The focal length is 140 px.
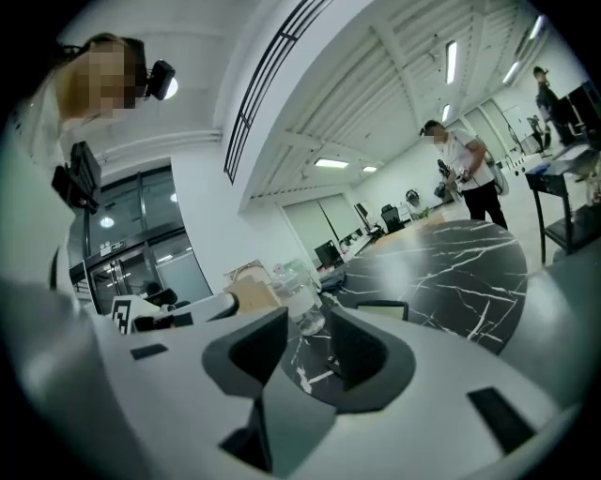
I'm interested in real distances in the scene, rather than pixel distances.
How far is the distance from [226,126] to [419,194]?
681.2cm

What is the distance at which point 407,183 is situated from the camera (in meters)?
4.642

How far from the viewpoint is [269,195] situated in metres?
3.826

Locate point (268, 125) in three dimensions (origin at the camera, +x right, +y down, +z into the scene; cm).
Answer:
(-46.2, -147.1, 150.7)

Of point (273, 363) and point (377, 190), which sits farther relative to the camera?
point (377, 190)

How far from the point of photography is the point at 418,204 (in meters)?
4.434

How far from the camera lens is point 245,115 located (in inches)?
78.04

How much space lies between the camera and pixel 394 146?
12.905 ft

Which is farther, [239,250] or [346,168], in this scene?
[346,168]

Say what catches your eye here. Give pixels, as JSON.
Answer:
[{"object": "calculator", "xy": [381, 307]}]

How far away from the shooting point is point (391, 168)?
4.886 meters

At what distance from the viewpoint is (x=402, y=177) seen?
4711mm

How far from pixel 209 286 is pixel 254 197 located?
7.825ft

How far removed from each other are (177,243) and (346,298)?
3552 mm

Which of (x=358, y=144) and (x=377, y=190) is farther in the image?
(x=377, y=190)

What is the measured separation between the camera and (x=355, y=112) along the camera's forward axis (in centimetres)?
200.3

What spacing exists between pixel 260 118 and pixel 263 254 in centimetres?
269.9

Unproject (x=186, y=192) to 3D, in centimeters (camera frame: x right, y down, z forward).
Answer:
(-276.1, -109.2, 267.9)
